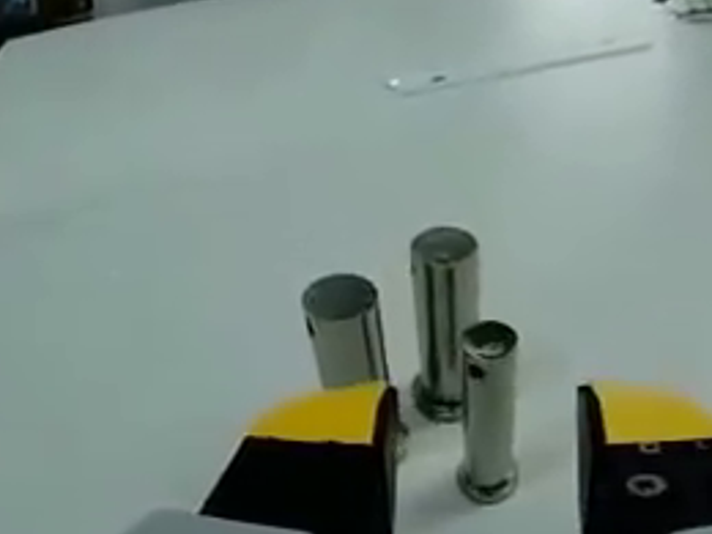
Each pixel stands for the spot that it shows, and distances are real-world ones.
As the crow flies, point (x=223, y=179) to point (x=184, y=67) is 0.27 m.
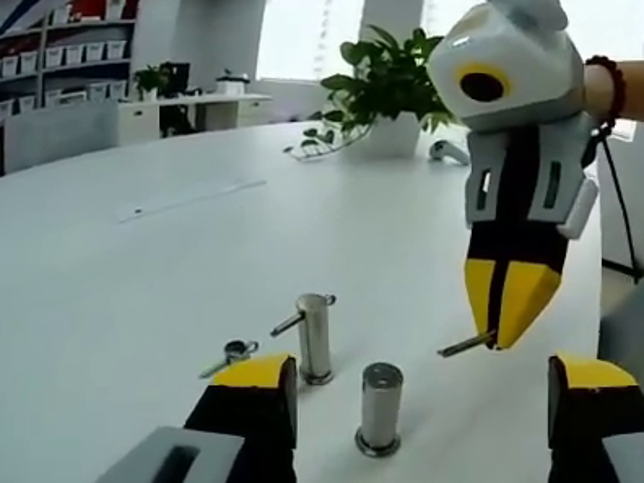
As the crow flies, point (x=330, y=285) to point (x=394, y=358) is 0.11 m.
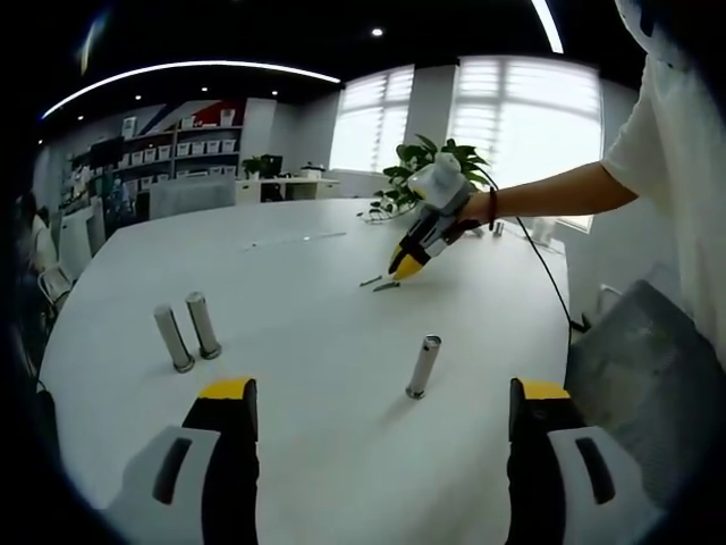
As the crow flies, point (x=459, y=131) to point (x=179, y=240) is 2.78 m.
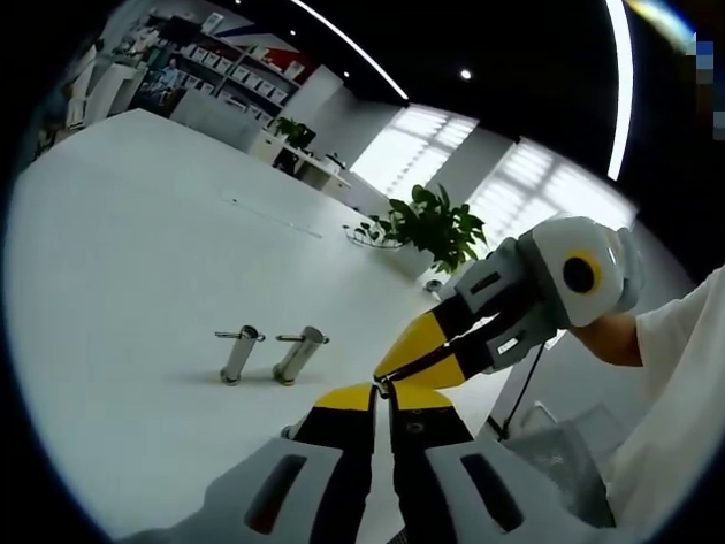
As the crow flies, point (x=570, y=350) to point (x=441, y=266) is 1.85 m.
